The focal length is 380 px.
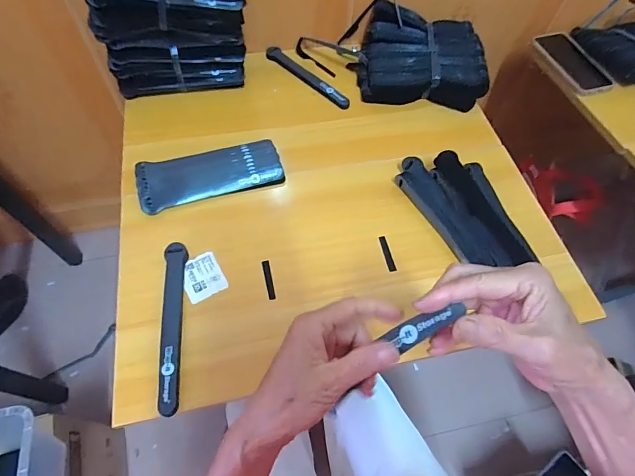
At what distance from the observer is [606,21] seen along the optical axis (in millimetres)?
842

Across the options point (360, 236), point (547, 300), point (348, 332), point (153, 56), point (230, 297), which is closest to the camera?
point (547, 300)

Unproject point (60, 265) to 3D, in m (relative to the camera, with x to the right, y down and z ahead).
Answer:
(-0.694, 0.074, 1.031)

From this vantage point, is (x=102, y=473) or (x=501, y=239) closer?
(x=501, y=239)

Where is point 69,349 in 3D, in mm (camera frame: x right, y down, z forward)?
(-623, 281, 960)

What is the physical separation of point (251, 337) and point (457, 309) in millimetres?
269

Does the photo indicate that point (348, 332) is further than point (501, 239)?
No

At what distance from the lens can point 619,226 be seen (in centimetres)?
93.8

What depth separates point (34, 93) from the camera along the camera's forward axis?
0.75m

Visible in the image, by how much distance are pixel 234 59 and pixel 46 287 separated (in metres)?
0.81

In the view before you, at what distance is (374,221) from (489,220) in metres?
0.15

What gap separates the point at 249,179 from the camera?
554mm

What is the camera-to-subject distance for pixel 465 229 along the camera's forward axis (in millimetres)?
514

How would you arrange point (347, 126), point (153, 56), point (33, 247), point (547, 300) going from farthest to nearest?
point (33, 247) > point (347, 126) > point (153, 56) > point (547, 300)

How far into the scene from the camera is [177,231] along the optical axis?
51.8 cm

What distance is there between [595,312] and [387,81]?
1.527 feet

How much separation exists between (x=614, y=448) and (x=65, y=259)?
1.16 metres

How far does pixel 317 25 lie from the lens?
0.71m

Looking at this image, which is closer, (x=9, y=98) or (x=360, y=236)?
(x=360, y=236)

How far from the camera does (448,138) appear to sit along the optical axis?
66.7 centimetres

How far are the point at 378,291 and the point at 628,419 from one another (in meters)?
0.27

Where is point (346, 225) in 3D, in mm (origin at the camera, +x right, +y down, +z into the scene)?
(40, -18, 538)

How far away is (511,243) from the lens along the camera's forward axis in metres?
0.49
